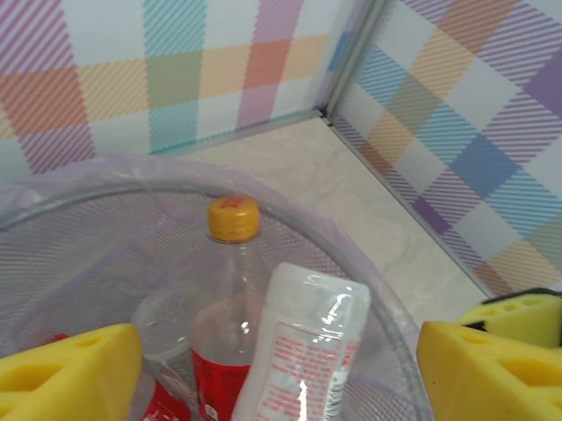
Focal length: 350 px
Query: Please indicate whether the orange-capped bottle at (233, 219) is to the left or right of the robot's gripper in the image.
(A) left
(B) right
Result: (A)
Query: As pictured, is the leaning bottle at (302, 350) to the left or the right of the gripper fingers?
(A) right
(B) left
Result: (A)
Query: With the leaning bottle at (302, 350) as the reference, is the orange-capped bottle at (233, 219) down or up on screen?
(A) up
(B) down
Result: (A)
